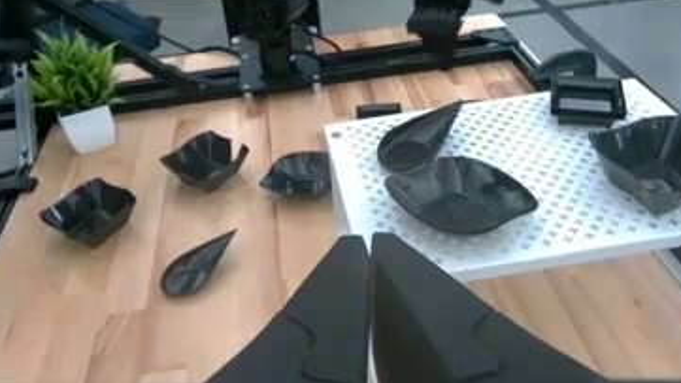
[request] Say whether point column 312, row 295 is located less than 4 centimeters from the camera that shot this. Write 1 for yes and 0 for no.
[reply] 0
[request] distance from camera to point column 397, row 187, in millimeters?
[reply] 477 millimeters
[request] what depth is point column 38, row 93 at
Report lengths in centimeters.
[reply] 78.9 centimeters
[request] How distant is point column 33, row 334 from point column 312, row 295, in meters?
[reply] 0.606 meters
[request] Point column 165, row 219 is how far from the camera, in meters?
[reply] 0.715 meters
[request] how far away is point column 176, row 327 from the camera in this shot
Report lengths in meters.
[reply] 0.588 meters
